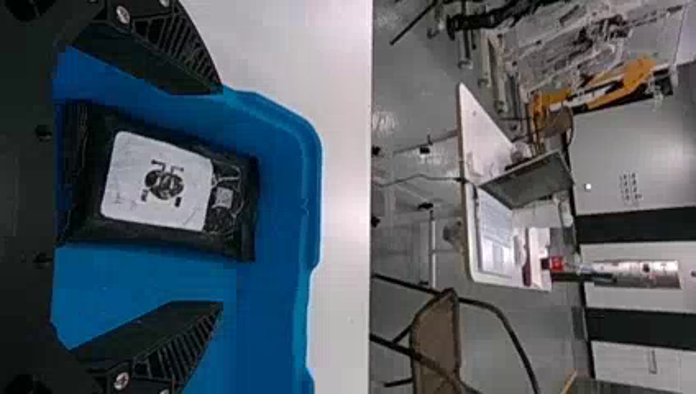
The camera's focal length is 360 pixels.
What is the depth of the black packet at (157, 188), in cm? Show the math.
Physical size ≈ 7.9 cm
Opposite edges: (152, 243), (163, 130)
Apparent size = sqrt((163 - 152)^2 + (243 - 130)^2) = 114 px
Depth = focal length * physical size / apparent size = 360 * 7.9 / 114 = 24.9 cm
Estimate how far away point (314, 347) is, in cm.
37.1
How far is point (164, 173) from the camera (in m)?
0.238
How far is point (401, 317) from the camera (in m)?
1.950
